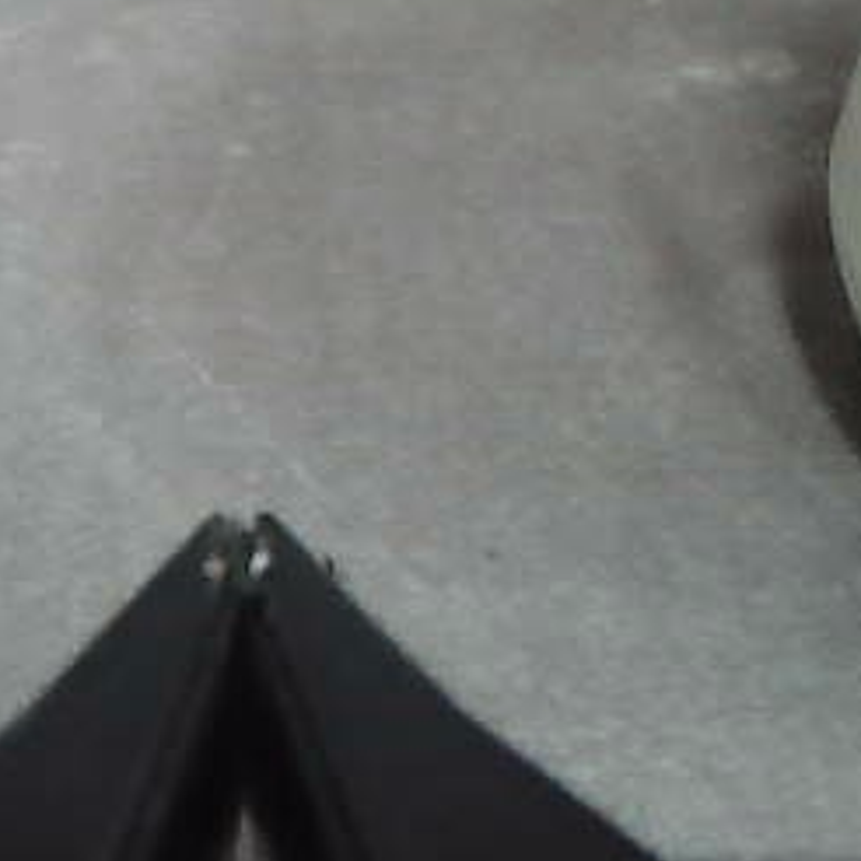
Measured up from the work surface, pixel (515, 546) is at 0mm.
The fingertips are 105mm off the work surface.
